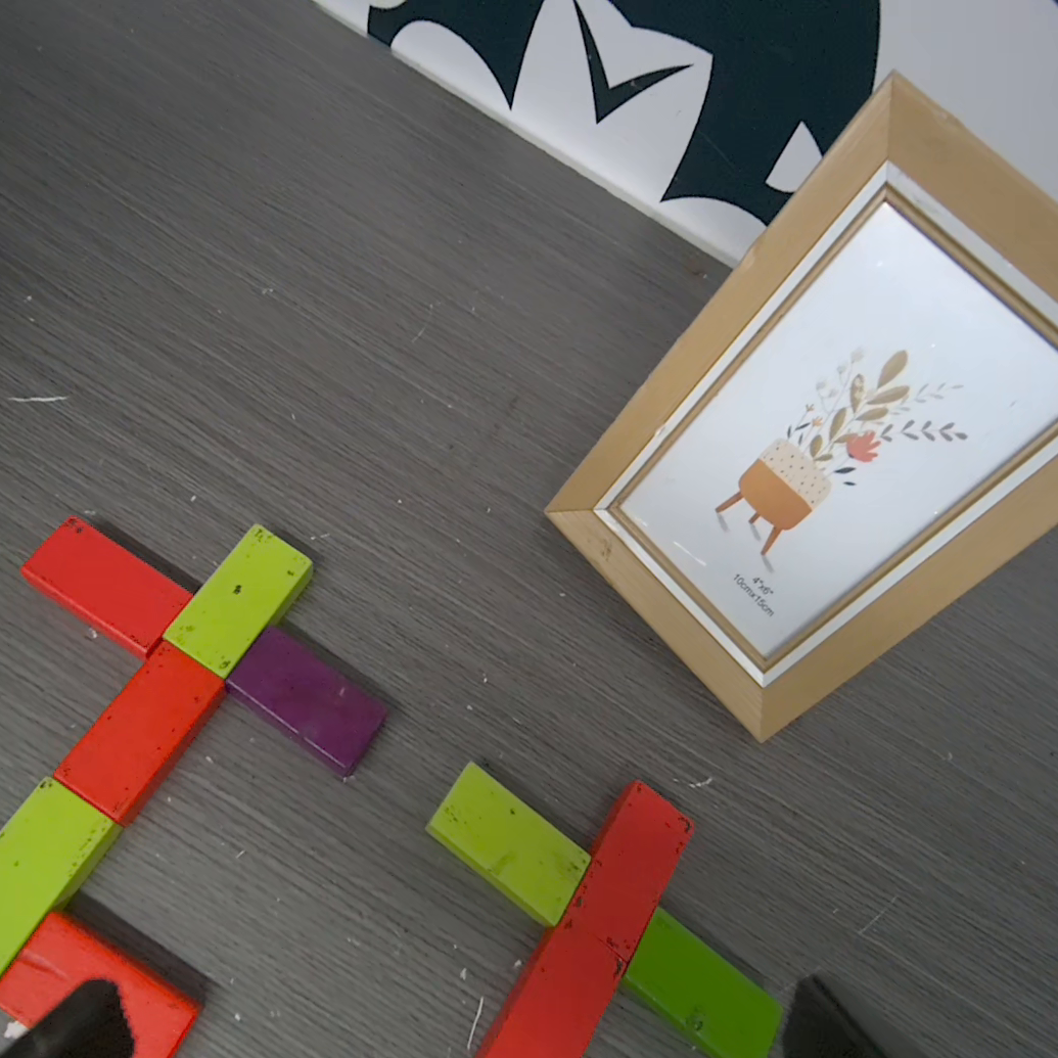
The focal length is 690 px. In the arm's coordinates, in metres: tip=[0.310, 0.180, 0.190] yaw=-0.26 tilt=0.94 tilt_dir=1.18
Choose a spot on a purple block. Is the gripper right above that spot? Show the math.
Purple block: at (284, 683)
Going straight down, the gripper lands at: (389, 996)
Gap right in the image: about -0.049 m
Gap up in the image: about 0.102 m
Image right, in the arm's axes = (cos(yaw), sin(yaw)) = (cos(-0.26), sin(-0.26)) = (0.966, -0.257)
Image up, in the arm's axes = (-sin(yaw), cos(yaw)) = (0.257, 0.966)
Move = gap right * image right + gap up * image up = -0.049 * (0.966, -0.257) + 0.102 * (0.257, 0.966) = (-0.021, 0.111) m
New position = tip + move = (0.310, 0.180) + (-0.021, 0.111) = (0.289, 0.291) m
Distance to move = sqrt((-0.021)^2 + 0.111^2) = 0.113 m
Lined up (within 0.02 m)? 0.113 >= 0.02, so no
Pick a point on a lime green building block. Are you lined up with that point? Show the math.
Lime green building block: at (264, 572)
Going straight down, the gripper lands at: (389, 996)
Gap right in the image: about -0.062 m
Gap up in the image: about 0.145 m
Image right, in the arm's axes = (cos(yaw), sin(yaw)) = (cos(-0.26), sin(-0.26)) = (0.966, -0.257)
Image up, in the arm's axes = (-sin(yaw), cos(yaw)) = (0.257, 0.966)
Move = gap right * image right + gap up * image up = -0.062 * (0.966, -0.257) + 0.145 * (0.257, 0.966) = (-0.023, 0.156) m
New position = tip + move = (0.310, 0.180) + (-0.023, 0.156) = (0.287, 0.336) m
Distance to move = sqrt((-0.023)^2 + 0.156^2) = 0.158 m
Lined up (within 0.02 m)? 0.158 >= 0.02, so no
